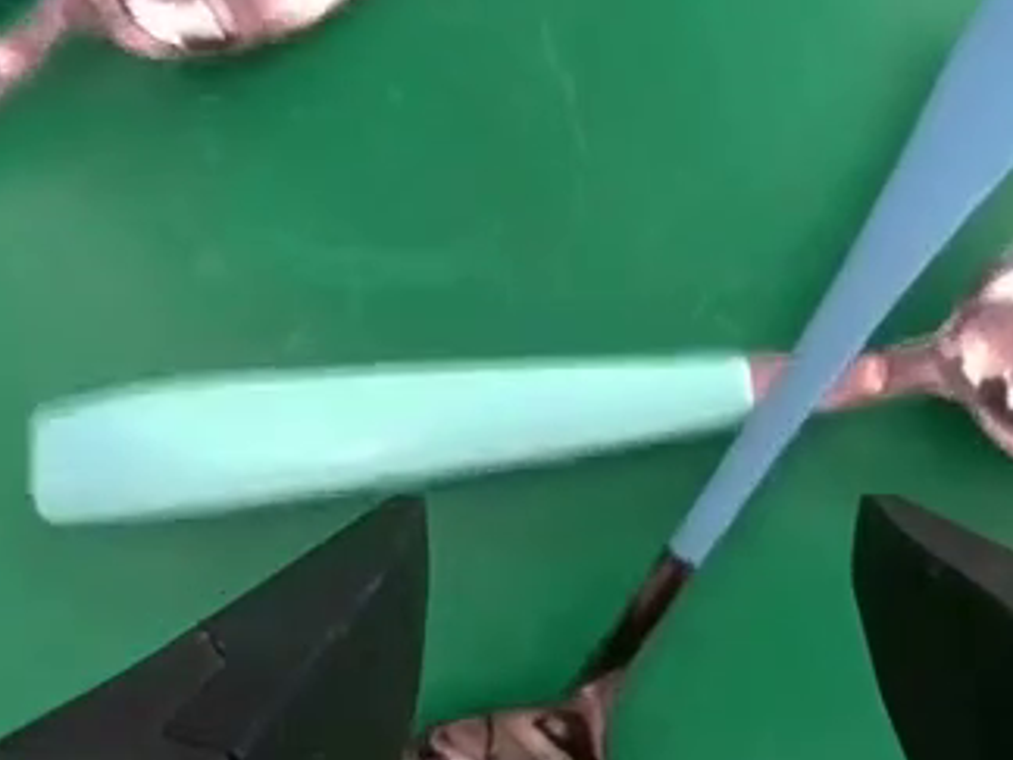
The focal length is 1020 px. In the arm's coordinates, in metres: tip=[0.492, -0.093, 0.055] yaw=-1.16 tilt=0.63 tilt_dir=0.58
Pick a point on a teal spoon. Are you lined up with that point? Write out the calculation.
Teal spoon: at (608, 414)
Spot straight below the gripper: (676, 568)
Gap right in the picture ≈ -0.009 m
Gap up in the picture ≈ 0.021 m
Picture right, in the arm's axes = (cos(yaw), sin(yaw)) = (cos(-1.16), sin(-1.16)) = (0.399, -0.917)
Picture up, in the arm's axes = (-sin(yaw), cos(yaw)) = (0.917, 0.399)
Move = gap right · picture right + gap up · picture up = -0.009 · (0.399, -0.917) + 0.021 · (0.917, 0.399) = (0.016, 0.017) m
Target = tip + move = (0.492, -0.093) + (0.016, 0.017) = (0.508, -0.076) m
Length of the move = √(0.016² + 0.017²) = 0.023 m
Lined up (within 0.02 m)? 0.023 ≥ 0.02, so no
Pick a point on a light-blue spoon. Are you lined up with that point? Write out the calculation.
Light-blue spoon: at (889, 229)
Spot straight below the gripper: (676, 568)
Gap right in the picture ≈ 0.033 m
Gap up in the picture ≈ 0.049 m
Picture right, in the arm's axes = (cos(yaw), sin(yaw)) = (cos(-1.16), sin(-1.16)) = (0.399, -0.917)
Picture up, in the arm's axes = (-sin(yaw), cos(yaw)) = (0.917, 0.399)
Move = gap right · picture right + gap up · picture up = 0.033 · (0.399, -0.917) + 0.049 · (0.917, 0.399) = (0.058, -0.011) m
Target = tip + move = (0.492, -0.093) + (0.058, -0.011) = (0.550, -0.104) m
Length of the move = √(0.058² + (-0.011)²) = 0.059 m
Lined up (within 0.02 m)? 0.059 ≥ 0.02, so no
